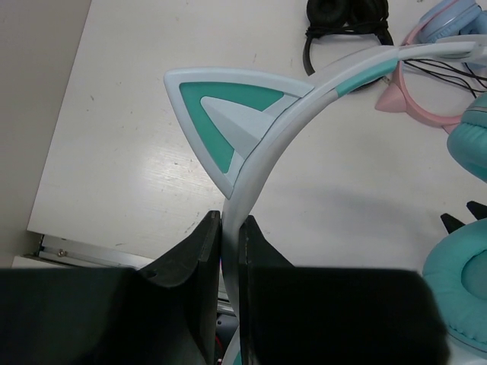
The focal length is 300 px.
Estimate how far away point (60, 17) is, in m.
0.45
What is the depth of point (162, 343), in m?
0.04
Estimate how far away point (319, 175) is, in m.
0.50
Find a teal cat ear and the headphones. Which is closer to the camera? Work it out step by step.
Teal cat ear: at (227, 108), depth ≈ 10.9 cm
Headphones: at (453, 17), depth ≈ 45.6 cm
Depths: 10.9 < 45.6
Answer: teal cat ear
